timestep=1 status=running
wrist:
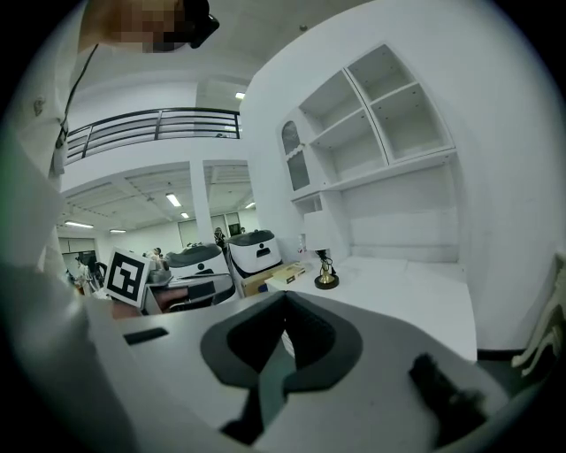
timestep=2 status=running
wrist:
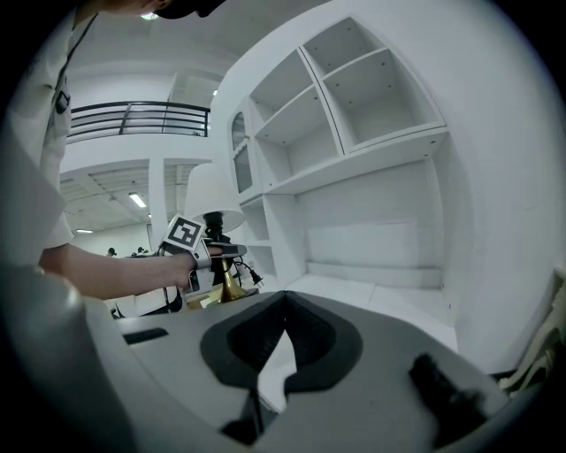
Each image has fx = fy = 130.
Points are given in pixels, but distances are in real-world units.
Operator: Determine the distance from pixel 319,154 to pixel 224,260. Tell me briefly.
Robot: Just about 0.67 metres.
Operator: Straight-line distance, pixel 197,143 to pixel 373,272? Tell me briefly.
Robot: Around 2.84 metres.
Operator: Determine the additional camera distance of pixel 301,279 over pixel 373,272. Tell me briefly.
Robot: Approximately 0.20 metres.
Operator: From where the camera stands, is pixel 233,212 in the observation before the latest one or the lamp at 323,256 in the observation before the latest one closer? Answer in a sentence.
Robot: The closer one is the lamp at 323,256 in the observation before the latest one.
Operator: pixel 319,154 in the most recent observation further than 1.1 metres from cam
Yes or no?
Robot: no
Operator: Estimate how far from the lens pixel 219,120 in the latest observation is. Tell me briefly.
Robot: Roughly 1.64 metres.
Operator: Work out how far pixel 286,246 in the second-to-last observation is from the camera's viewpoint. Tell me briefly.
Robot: 1.69 metres.
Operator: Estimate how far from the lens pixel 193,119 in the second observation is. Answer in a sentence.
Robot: The camera is 1.94 metres from pixel 193,119 in the second observation.
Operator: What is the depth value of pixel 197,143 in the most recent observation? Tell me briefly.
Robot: Roughly 1.86 metres.
